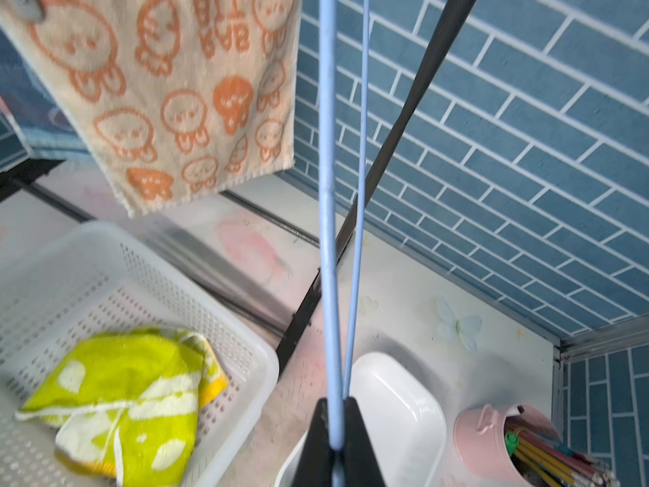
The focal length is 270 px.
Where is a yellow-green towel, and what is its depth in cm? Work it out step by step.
Pixel: (128, 389)
Edges: (60, 363), (196, 430)
Size in the image = sqrt((196 - 60)**2 + (430 - 363)**2) = 152 px
Actual size ~ 19.4 cm
Depth = focal length * actual size / size in the image = 270 * 19.4 / 152 = 34.5 cm
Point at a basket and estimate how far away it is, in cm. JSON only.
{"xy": [93, 285], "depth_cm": 41.7}
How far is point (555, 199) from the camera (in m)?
0.43
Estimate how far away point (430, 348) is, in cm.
52.9
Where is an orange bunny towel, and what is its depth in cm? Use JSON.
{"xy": [168, 78], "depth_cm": 26.6}
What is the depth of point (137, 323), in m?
0.43
